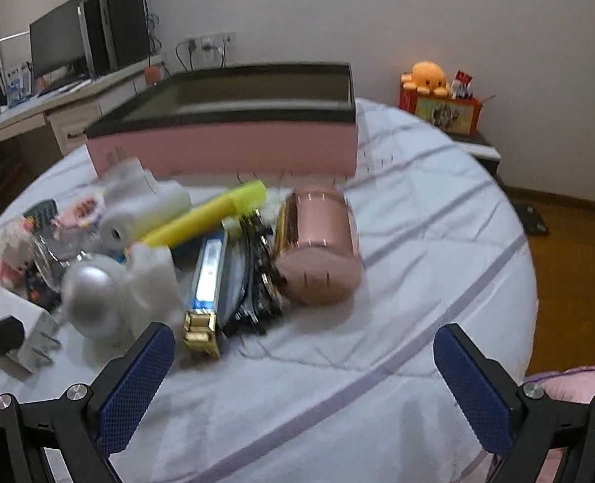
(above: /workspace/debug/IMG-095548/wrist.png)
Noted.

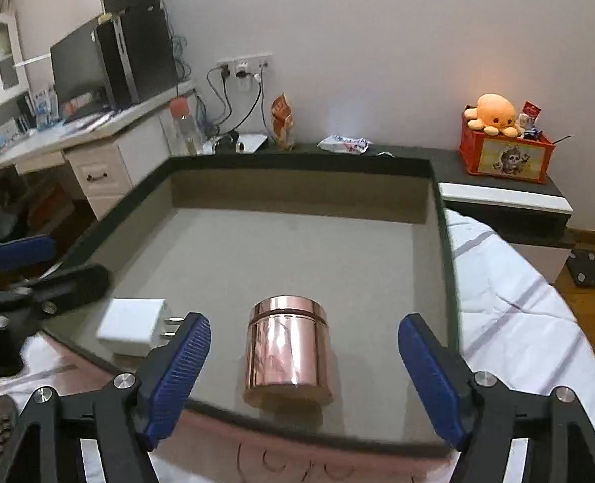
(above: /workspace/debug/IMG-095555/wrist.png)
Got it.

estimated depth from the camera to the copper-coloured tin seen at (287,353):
14 cm.
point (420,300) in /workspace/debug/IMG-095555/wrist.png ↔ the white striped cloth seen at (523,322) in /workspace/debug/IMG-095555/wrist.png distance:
8 cm.
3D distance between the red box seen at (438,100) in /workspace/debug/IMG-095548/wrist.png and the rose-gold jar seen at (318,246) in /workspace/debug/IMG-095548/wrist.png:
117 cm.
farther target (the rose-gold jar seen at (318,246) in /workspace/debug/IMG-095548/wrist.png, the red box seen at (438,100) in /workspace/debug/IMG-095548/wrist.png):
The red box.
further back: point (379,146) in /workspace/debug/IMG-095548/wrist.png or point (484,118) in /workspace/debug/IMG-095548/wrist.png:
Point (484,118) in /workspace/debug/IMG-095548/wrist.png.
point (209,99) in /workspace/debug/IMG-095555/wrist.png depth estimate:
121 cm.
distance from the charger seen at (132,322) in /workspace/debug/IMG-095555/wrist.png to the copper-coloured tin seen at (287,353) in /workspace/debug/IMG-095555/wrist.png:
12 cm.
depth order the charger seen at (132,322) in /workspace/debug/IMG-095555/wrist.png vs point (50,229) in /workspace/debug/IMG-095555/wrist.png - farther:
Point (50,229) in /workspace/debug/IMG-095555/wrist.png.
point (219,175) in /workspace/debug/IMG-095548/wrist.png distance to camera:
27 cm.
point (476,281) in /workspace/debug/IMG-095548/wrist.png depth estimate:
16 cm.
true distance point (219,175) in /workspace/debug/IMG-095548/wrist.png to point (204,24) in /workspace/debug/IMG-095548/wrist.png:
128 cm.
